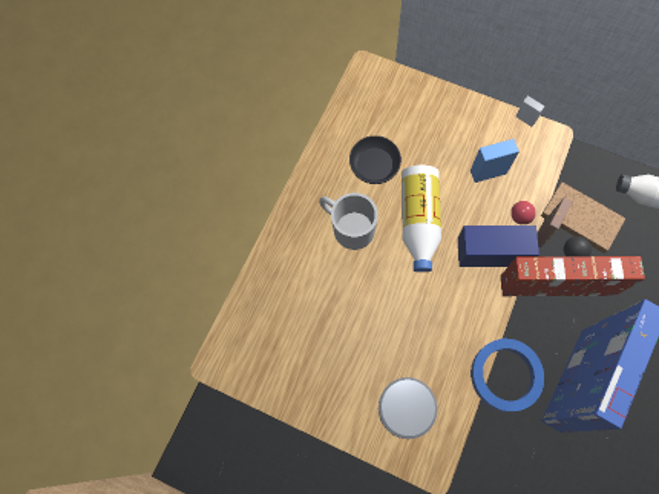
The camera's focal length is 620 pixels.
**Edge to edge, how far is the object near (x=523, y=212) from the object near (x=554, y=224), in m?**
around 0.016 m

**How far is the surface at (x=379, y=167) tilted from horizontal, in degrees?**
around 0 degrees

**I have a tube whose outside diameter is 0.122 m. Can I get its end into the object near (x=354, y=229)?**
no

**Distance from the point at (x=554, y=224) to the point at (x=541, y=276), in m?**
around 0.081 m

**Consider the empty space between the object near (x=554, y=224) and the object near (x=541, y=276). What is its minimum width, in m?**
around 0.040 m

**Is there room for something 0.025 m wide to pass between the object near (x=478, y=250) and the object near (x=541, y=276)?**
no

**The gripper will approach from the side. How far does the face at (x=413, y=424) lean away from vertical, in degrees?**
around 90 degrees

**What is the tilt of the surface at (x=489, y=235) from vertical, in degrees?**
around 90 degrees

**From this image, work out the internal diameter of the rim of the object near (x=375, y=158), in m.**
around 0.085 m

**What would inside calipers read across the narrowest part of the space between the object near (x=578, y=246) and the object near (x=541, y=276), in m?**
around 0.016 m

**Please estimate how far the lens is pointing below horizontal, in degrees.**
around 73 degrees

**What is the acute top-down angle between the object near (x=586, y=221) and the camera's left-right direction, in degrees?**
around 35 degrees

